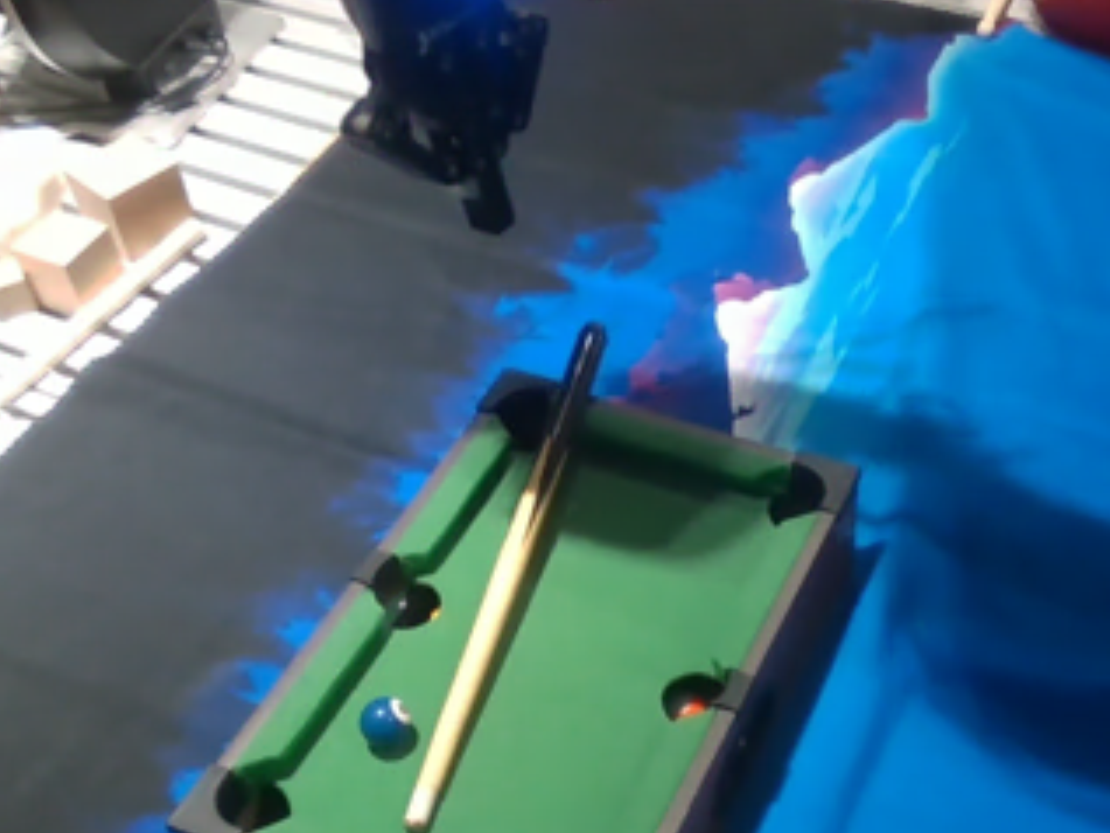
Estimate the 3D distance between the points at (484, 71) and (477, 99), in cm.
2.1
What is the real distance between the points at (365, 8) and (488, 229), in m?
0.14
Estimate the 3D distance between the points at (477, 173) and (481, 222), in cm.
2.9
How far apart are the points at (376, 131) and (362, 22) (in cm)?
4.8
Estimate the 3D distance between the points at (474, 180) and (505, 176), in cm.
1.8
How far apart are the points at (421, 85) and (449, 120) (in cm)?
2.3
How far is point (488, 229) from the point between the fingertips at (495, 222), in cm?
1.1
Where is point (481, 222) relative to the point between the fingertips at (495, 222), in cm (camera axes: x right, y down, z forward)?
-0.5, 0.3, -1.6
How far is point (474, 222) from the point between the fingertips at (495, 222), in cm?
2.1
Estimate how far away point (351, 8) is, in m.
0.73
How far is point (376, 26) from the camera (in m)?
0.73
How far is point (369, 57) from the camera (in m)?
0.75
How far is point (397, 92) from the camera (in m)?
0.75
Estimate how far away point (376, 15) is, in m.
0.72
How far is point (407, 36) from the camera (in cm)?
73.9
